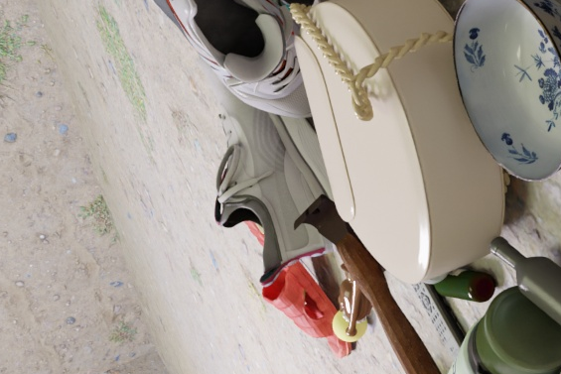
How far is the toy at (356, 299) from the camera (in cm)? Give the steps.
Edge pixels: (348, 269), (348, 342)
Actual size across the view ≈ 7.8 cm
Size in the image = 342 - 269 = 73 px
Focal length ≈ 910 px
Distance from the camera = focal length * actual size / size in the image = 910 * 7.8 / 73 = 97.2 cm
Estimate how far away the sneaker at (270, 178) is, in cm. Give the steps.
Edge pixels: (209, 72), (267, 284)
Actual size across the view ≈ 21.7 cm
Size in the image = sqrt((267 - 209)^2 + (284 - 72)^2) = 220 px
Distance from the camera = focal length * actual size / size in the image = 910 * 21.7 / 220 = 89.8 cm
